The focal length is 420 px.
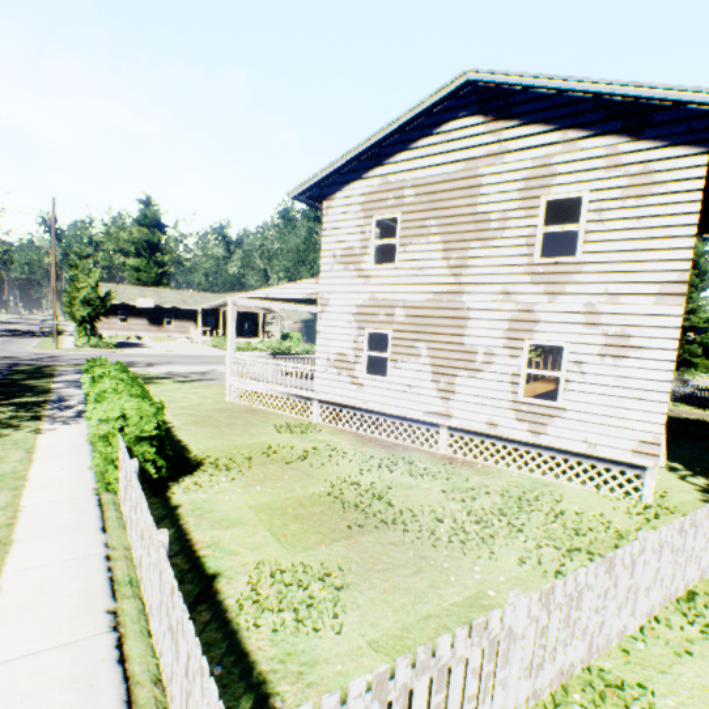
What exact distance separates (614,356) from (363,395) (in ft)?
23.6

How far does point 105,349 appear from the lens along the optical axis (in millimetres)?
36507

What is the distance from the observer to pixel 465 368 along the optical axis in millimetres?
11705

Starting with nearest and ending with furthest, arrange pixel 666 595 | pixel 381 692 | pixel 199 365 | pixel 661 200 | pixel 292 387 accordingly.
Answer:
pixel 381 692
pixel 666 595
pixel 661 200
pixel 292 387
pixel 199 365

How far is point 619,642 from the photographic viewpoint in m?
4.73

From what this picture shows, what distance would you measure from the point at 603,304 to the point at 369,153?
8.28 meters

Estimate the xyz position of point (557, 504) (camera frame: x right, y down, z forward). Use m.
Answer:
(4.43, 3.28, 8.92)

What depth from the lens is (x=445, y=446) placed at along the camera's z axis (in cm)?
1213

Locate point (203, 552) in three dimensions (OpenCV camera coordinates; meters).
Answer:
(-2.29, 3.01, 6.17)

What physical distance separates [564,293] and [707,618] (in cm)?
696

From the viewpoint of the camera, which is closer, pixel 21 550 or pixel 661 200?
pixel 21 550

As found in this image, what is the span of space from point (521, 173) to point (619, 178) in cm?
221

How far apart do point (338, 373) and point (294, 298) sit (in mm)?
3675

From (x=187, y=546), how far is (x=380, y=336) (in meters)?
12.7

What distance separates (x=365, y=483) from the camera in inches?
371

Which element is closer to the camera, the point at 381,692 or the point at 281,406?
the point at 381,692

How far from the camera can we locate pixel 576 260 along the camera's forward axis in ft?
33.0

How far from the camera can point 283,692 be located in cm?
385

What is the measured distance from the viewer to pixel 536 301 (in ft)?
34.7

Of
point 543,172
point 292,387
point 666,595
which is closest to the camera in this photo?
point 666,595

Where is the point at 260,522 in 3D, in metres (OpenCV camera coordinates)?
(-1.65, 2.99, 7.24)

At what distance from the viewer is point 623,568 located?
4564 millimetres

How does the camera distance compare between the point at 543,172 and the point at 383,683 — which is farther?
the point at 543,172
